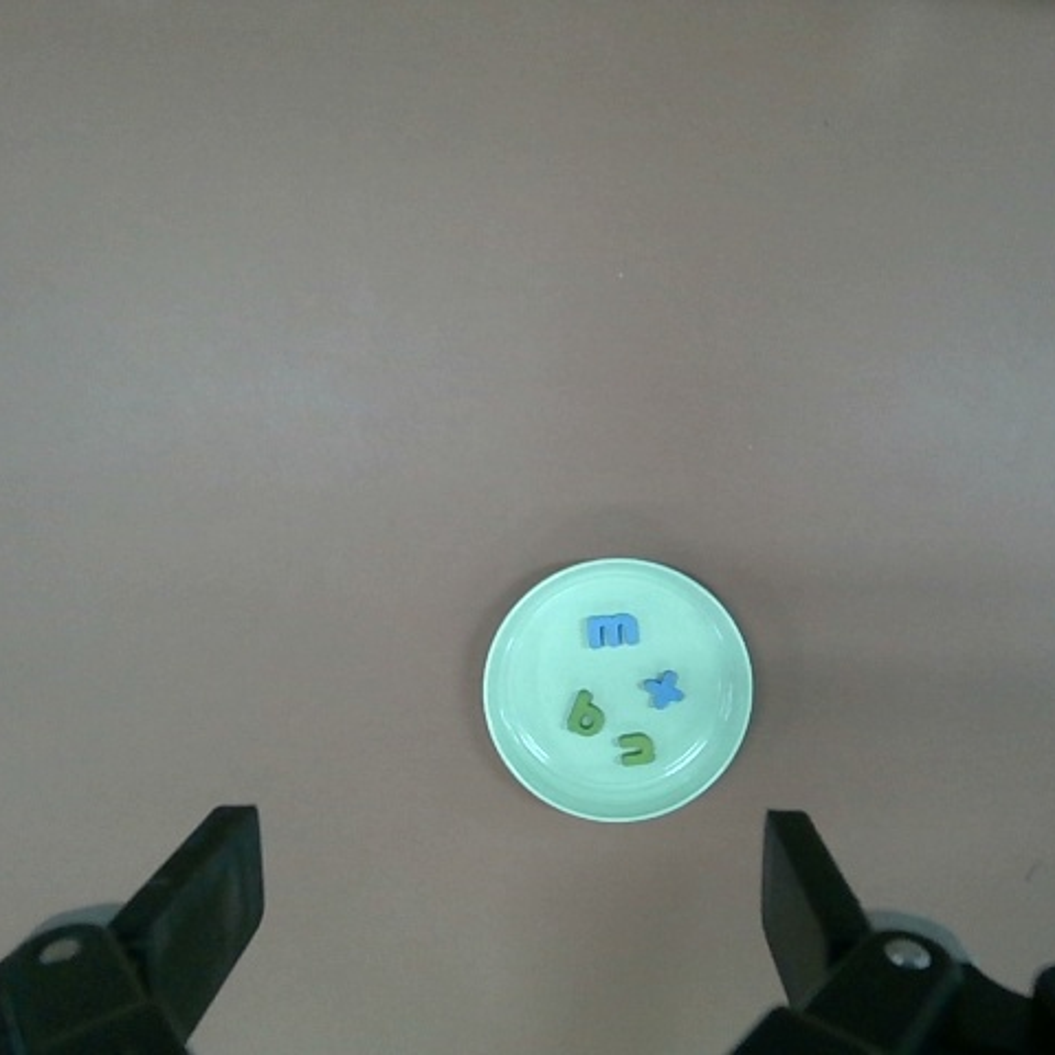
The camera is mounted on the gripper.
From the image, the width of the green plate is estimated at 8in.
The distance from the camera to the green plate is 26in.
